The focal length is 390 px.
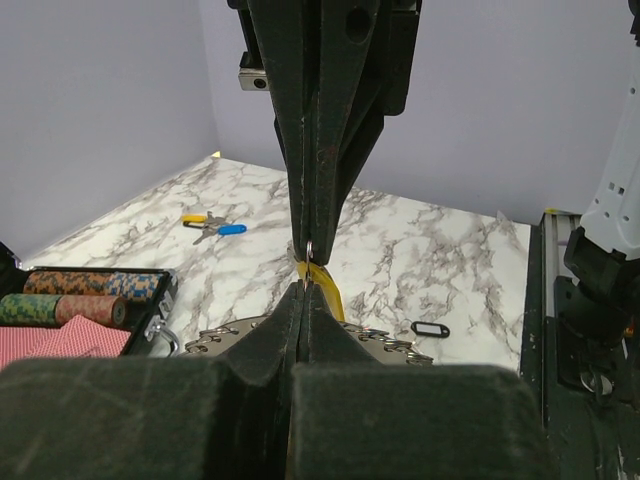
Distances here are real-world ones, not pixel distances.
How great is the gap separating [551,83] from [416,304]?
0.424 m

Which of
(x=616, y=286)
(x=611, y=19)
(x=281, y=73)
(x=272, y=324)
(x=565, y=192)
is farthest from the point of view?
(x=565, y=192)

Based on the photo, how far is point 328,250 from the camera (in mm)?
148

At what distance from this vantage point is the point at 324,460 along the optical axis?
0.029 m

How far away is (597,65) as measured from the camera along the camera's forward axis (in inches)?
23.01

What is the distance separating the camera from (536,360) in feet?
1.496

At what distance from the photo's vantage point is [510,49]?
24.29 inches

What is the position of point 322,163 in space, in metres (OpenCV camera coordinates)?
(0.000, -0.028, 0.135)

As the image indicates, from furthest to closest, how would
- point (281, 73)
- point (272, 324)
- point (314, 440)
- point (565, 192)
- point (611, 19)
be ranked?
point (565, 192) > point (611, 19) > point (281, 73) > point (272, 324) > point (314, 440)

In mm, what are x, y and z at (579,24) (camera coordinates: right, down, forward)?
(376, -322, 567)

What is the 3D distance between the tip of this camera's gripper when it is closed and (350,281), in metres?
0.423

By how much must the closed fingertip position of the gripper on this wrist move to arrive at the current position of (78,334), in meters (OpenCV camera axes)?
(-0.268, 0.082, 0.287)

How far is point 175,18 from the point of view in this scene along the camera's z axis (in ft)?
2.472

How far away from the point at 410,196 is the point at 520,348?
0.426m

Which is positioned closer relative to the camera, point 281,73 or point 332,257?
point 281,73

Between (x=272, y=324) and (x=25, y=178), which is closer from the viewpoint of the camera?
(x=272, y=324)

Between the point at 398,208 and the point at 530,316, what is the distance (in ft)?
1.022

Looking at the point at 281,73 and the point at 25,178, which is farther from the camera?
the point at 25,178

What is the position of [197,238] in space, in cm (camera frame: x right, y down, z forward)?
(-20.9, -1.1, 65.4)

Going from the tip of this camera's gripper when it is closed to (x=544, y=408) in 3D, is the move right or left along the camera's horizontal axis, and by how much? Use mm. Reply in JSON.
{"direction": "right", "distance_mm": 240}

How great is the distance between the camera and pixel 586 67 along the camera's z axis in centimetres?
59.0

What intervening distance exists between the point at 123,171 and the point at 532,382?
0.742 m

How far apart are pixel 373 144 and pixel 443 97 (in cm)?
59.5

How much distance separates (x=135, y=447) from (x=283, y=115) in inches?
4.65

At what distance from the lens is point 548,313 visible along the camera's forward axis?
20.28 inches

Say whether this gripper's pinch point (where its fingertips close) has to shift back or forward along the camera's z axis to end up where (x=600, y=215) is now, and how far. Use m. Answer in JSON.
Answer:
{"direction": "forward", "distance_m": 0.241}

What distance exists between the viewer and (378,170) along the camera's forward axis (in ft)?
2.708
